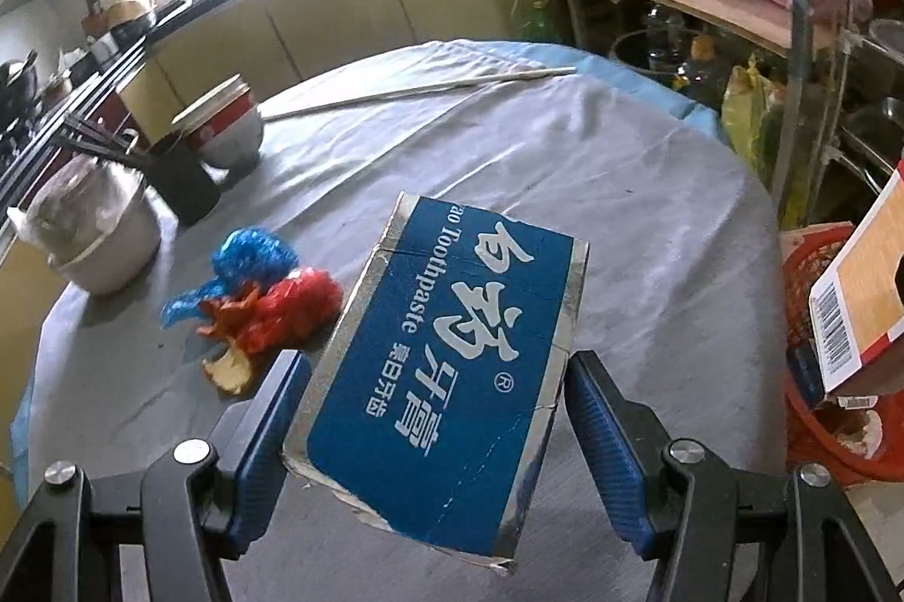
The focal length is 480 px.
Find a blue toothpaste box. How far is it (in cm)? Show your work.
Position in the image: (443, 371)
Edges: (332, 337), (554, 410)
Apparent size = sqrt((554 - 332)**2 + (410 - 337)**2) = 234 px
Real size ~ 5.3 cm
Distance = focal length * real size / apparent size = 480 * 5.3 / 234 = 10.9 cm
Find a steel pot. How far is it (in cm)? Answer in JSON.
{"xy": [103, 232], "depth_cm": 45.6}
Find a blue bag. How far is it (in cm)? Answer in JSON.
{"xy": [254, 251], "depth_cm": 37.5}
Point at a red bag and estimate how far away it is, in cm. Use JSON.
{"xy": [300, 306], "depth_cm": 34.3}
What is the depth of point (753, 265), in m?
0.275
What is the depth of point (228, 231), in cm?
51.6
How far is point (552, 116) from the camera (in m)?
0.474
